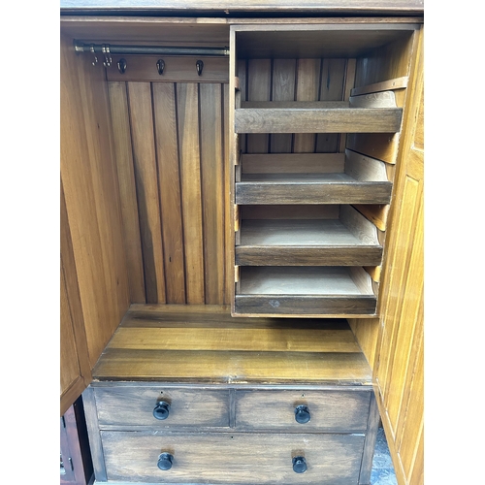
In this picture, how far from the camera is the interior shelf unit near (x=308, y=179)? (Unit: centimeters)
About 193.5 centimeters
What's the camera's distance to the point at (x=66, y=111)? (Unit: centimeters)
About 169.7 centimeters
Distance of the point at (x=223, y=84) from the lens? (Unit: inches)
About 80.1 inches
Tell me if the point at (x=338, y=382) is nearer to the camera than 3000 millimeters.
Yes
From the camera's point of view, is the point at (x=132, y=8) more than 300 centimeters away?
No
